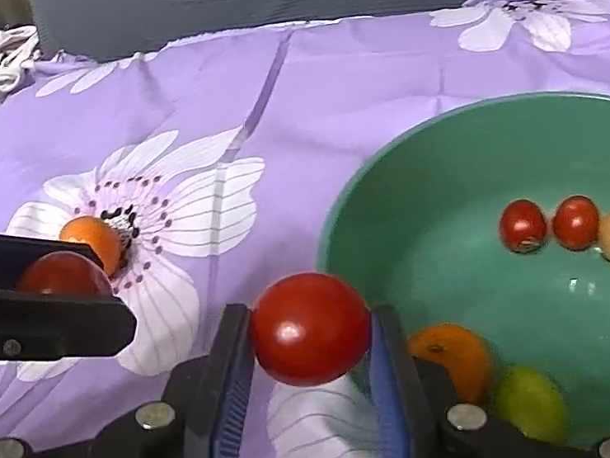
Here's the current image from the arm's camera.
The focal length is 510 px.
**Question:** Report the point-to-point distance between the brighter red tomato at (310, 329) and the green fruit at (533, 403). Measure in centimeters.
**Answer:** Straight-line distance, the brighter red tomato to the green fruit: 11.4 cm.

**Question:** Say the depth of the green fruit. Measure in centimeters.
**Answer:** The green fruit has a depth from the camera of 16.7 cm.

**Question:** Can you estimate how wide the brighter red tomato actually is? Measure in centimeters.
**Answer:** The brighter red tomato is roughly 2.7 cm across.

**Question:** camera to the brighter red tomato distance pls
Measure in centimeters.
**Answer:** In camera coordinates, the brighter red tomato has a depth of 10.6 cm.

